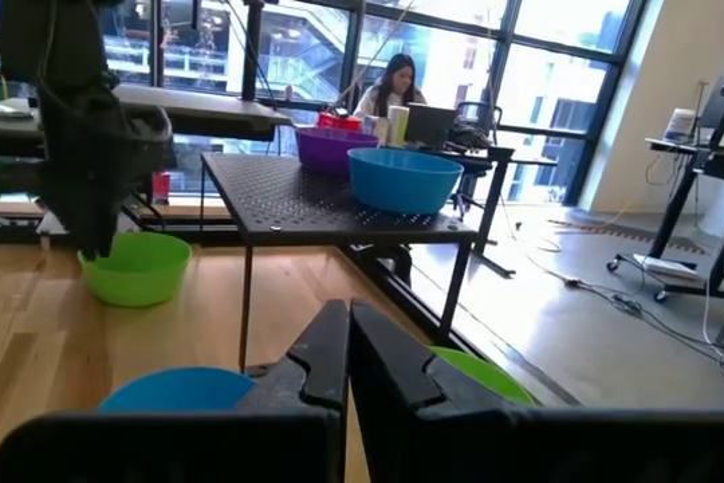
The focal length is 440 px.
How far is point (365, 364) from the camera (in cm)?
8.1
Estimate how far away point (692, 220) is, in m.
4.483
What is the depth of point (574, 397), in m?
1.898
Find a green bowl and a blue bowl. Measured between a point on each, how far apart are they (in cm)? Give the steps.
Green bowl: pixel (133, 279), depth ≈ 44.9 cm
Blue bowl: pixel (404, 180), depth ≈ 41.5 cm
Gap across the image ≈ 28.9 cm
Depth gap = 44.9 - 41.5 = 3.4 cm
Total distance = √(gap across the image² + depth gap²) = √(28.9² + 3.4²) = 29.1 cm
